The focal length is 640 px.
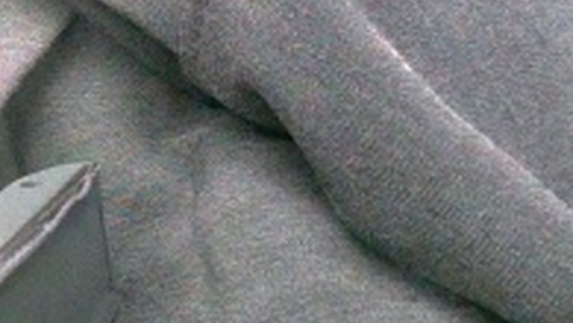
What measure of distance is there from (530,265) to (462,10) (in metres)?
0.048

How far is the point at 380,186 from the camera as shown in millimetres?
98

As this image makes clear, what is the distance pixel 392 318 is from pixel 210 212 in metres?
0.036

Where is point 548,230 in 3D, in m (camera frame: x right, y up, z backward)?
(0.038, -0.010, -0.091)

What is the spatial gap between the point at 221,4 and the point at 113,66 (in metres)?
0.034

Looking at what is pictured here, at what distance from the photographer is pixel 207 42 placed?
4.47 inches

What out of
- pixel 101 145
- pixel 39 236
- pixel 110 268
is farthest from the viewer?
pixel 101 145

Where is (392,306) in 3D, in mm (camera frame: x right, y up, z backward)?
(16, -22, -94)

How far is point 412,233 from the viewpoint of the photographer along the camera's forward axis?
3.77 inches

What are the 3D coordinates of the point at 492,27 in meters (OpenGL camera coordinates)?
(0.036, 0.024, -0.113)

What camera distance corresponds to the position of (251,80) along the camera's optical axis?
10.9cm

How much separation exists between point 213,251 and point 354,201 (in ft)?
0.079

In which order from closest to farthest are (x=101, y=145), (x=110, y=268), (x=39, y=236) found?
(x=39, y=236)
(x=110, y=268)
(x=101, y=145)

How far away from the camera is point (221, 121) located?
125 millimetres

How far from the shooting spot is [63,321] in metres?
0.086

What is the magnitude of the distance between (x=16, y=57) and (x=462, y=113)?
0.267ft

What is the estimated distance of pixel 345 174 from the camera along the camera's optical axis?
10.0cm

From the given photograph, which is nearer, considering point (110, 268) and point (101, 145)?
point (110, 268)

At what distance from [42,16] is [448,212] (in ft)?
0.290

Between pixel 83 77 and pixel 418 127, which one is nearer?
pixel 418 127

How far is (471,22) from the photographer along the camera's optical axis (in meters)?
0.113

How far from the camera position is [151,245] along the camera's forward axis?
108mm

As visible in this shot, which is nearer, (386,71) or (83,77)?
(386,71)
